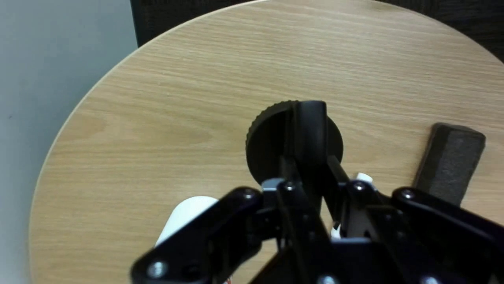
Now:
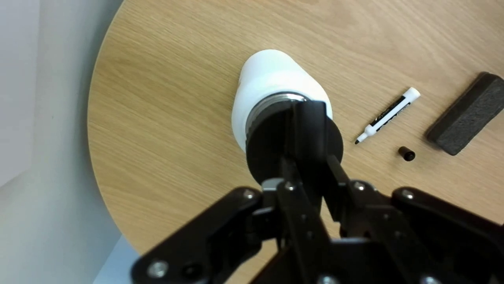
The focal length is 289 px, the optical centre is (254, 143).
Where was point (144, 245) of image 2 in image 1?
out of view
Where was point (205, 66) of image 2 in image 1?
[132, 237]
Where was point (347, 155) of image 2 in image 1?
hidden
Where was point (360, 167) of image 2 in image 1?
hidden
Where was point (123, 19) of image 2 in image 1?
[37, 228]
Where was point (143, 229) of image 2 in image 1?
out of view
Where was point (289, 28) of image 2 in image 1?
[196, 171]
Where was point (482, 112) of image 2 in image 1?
[456, 171]
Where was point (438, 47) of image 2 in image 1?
[367, 121]
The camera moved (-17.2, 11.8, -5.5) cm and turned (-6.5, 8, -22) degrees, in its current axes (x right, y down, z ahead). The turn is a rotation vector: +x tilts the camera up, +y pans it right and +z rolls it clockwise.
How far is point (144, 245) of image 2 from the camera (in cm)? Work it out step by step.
In image 1: out of view, so can't triangulate
Depth ≈ 55.7 cm
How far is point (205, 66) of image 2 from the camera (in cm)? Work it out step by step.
In image 1: (132, 237)
Lens distortion: small
Corrected for the turn = (132, 237) rotated by (6.5, -8, 22) degrees = (63, 146)
Shift in x = 63 - 205 = -142 px
Pixels from centre = 63 - 254 = -191 px
Depth = (focal length * move right - pixels from centre * move ahead) / shift = (289 * (-17.2) - (-191) * (-5.5)) / (-142) = (-4970.8 - 1050.5) / (-142) = -6021.3 / (-142) = 42.4 cm
